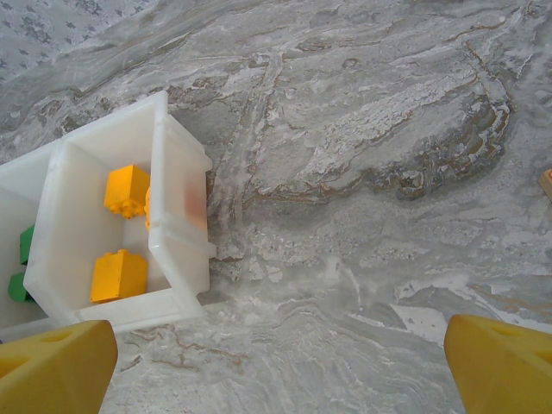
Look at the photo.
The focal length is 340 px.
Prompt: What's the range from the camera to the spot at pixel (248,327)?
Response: Measured from the camera, the spot at pixel (248,327) is 0.257 metres away.

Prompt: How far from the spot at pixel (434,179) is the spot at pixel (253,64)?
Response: Taking depth into account, the spot at pixel (253,64) and the spot at pixel (434,179) are 0.233 metres apart.

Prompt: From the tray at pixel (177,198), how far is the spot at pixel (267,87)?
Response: Going straight from the tray at pixel (177,198) to the spot at pixel (267,87) covers 0.160 metres.

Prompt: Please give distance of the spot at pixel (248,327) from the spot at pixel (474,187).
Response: Measured point to point, the spot at pixel (248,327) and the spot at pixel (474,187) are 0.192 metres apart.

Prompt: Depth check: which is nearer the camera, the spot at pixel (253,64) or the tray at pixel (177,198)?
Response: Comparing the spot at pixel (253,64) with the tray at pixel (177,198), the nearer to the camera is the tray at pixel (177,198).

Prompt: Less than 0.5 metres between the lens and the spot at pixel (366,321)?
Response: Yes.

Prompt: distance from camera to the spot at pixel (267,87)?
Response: The spot at pixel (267,87) has a depth from the camera of 0.347 metres.

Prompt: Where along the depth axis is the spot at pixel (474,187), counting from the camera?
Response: In this image, the depth of the spot at pixel (474,187) is roughly 0.231 metres.

